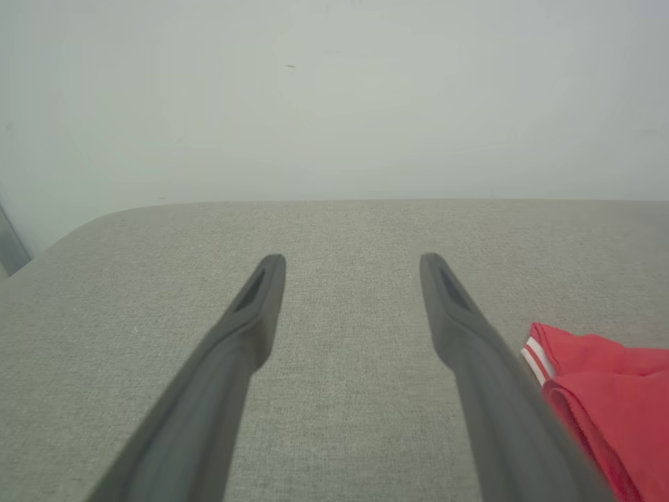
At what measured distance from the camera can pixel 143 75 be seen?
581 mm

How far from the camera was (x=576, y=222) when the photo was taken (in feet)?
1.290

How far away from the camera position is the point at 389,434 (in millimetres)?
202

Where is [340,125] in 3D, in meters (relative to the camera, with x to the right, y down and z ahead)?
(0.010, -0.222, 0.599)

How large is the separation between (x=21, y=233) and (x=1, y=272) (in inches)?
3.60

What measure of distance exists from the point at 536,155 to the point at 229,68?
56.6cm

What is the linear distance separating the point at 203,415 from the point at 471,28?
0.627 metres

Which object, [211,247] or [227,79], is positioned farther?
[227,79]

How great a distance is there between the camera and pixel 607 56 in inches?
20.00

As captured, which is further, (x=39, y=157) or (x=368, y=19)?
(x=39, y=157)

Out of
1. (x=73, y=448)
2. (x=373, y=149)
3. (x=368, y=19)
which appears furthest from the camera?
(x=373, y=149)

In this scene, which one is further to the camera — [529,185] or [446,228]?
[529,185]

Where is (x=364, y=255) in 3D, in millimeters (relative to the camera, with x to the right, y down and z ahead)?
(31, 4, 353)

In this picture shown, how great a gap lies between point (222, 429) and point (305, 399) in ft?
0.555

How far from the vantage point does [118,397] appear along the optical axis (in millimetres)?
237

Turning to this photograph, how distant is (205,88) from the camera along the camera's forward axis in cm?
58.4

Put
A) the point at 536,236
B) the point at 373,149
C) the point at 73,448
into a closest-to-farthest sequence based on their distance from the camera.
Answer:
the point at 73,448, the point at 536,236, the point at 373,149

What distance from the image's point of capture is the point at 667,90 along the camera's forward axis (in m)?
0.527

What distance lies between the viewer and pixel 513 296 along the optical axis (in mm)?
287

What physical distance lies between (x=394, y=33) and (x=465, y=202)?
11.51 inches

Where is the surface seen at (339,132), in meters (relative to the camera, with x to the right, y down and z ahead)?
(0.008, -0.212, 0.604)

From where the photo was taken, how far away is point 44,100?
0.617m

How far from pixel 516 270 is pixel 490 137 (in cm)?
37.2
